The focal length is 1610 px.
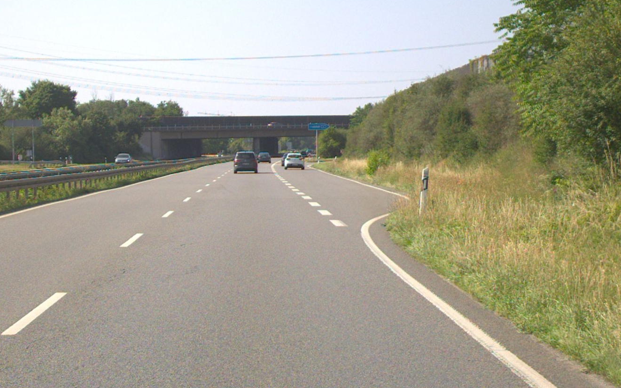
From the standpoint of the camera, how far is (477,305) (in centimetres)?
1618

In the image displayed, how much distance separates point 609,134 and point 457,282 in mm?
15017

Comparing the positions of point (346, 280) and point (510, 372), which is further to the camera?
point (346, 280)

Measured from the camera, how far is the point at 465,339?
13216 millimetres

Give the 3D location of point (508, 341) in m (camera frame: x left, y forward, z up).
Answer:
(-1.60, 13.12, -1.19)

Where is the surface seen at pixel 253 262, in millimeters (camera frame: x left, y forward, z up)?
(766, 21596, -919)

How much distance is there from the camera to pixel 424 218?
2890 centimetres

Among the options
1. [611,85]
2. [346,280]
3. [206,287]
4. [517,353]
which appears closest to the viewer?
[517,353]

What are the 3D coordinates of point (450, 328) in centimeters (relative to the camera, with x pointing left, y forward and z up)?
(-122, 1413, -116)

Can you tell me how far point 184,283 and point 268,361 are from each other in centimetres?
696

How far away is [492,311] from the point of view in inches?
610

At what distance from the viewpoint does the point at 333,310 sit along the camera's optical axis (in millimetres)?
15455

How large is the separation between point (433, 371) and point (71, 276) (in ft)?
28.4

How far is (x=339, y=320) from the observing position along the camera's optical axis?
1454cm

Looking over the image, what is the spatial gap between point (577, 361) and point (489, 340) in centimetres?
135

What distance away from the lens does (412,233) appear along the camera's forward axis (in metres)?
28.2

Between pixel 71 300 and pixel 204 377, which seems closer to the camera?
pixel 204 377

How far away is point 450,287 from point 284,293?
2.03 m

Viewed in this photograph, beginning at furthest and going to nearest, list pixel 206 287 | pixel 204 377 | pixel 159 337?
pixel 206 287
pixel 159 337
pixel 204 377

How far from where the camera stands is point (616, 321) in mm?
12218

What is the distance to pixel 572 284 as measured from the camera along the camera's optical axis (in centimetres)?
1560

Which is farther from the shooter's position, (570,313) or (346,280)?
(346,280)

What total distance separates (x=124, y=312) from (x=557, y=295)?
4033 mm
